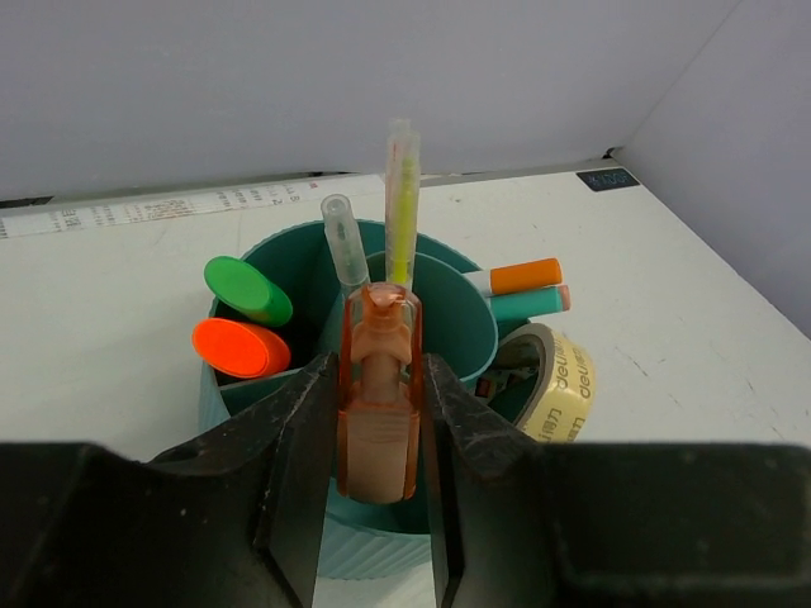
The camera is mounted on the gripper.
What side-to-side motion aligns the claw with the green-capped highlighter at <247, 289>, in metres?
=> Something like 0.045 m to the left.
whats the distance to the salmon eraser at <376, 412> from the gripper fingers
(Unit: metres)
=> About 0.017 m straight-line.
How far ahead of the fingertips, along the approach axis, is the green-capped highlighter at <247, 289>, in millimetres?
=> 29 mm in the pointing direction.
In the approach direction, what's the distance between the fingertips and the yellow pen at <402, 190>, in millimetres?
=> That'd be 58 mm.
